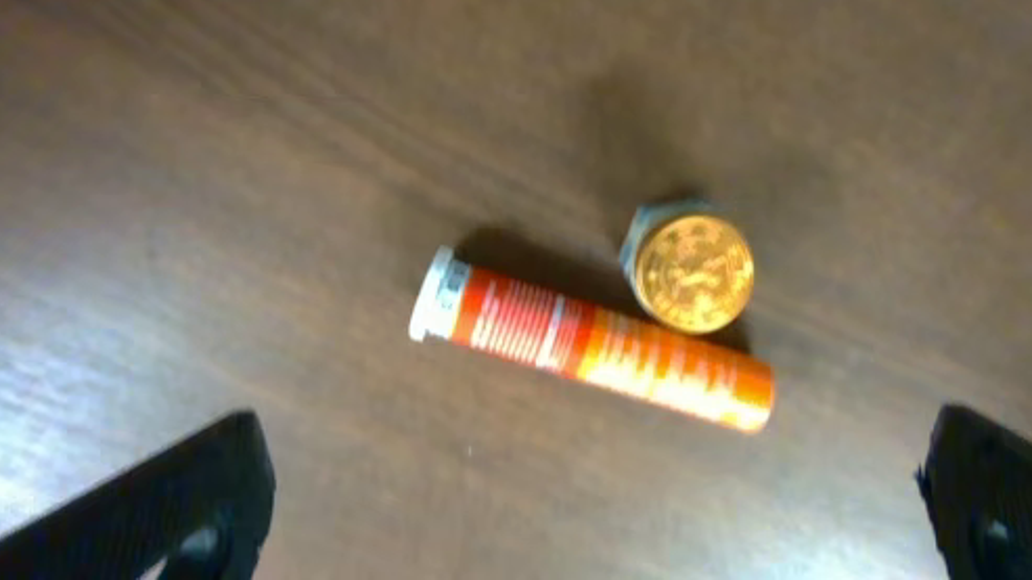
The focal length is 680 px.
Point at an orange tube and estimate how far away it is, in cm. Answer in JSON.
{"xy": [492, 315], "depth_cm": 24.4}
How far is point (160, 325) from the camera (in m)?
0.266
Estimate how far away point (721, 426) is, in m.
0.284
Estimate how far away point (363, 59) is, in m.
0.262
